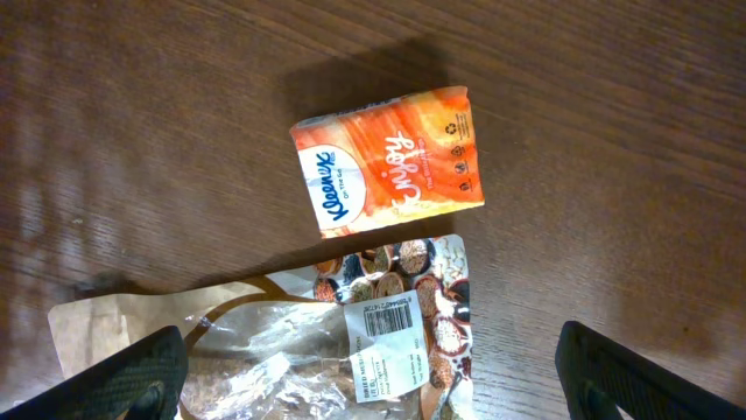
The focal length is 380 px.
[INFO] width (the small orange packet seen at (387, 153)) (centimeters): 5
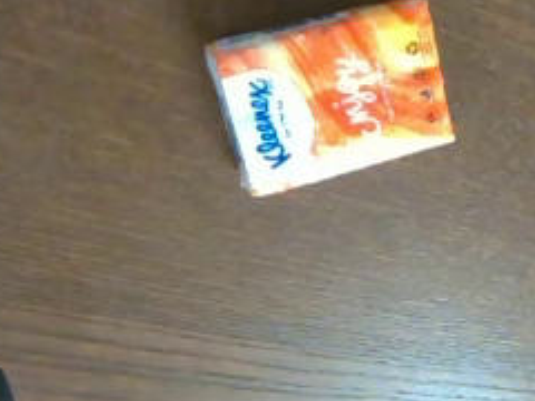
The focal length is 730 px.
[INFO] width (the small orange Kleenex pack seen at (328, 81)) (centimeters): 5
